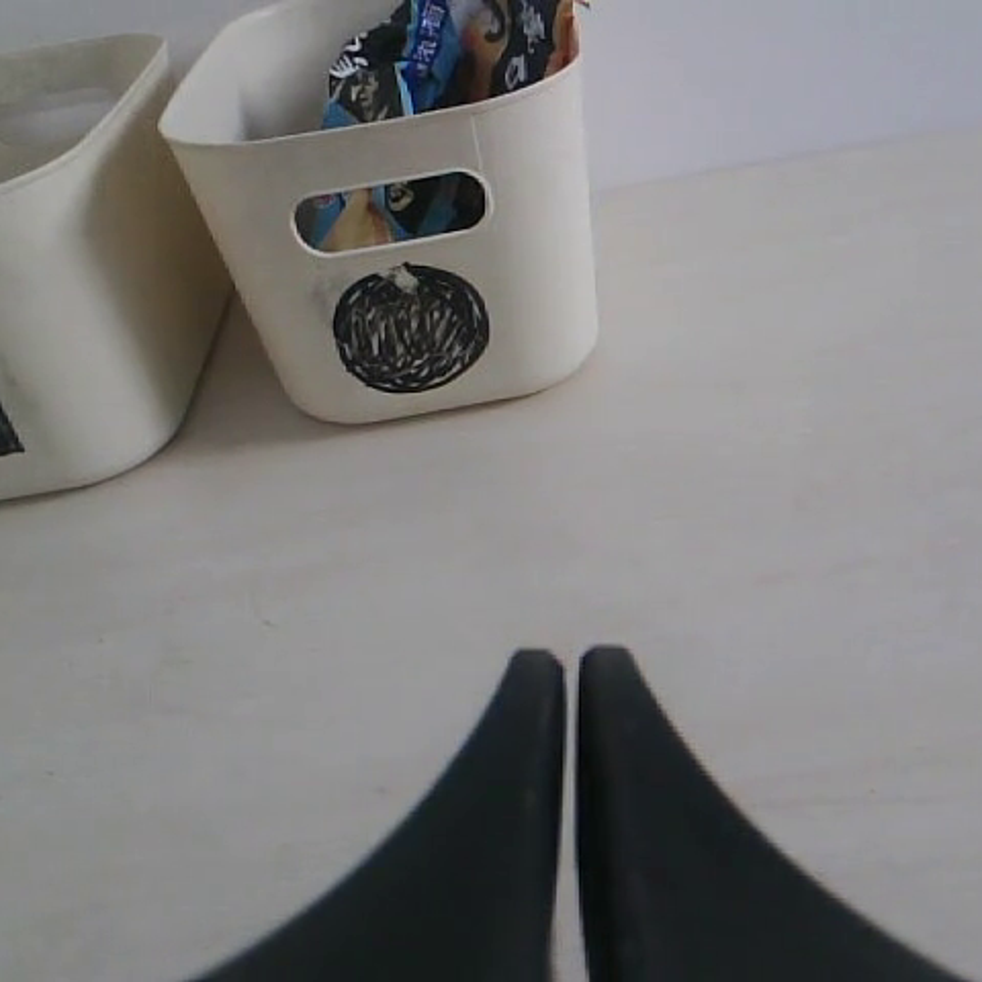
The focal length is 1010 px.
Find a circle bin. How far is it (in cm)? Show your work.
Pixel: (510, 281)
Edge pixels: (208, 220), (587, 193)
Size in the image = √((587 − 208)² + (220 − 193)²) = 380 px
Real size ≈ 16.0 cm
Distance from the camera = focal length × real size ÷ size in the image = 1010 × 16.0 ÷ 380 = 42.5 cm
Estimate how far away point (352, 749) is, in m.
0.332
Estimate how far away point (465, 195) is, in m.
0.429
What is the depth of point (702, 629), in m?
0.352
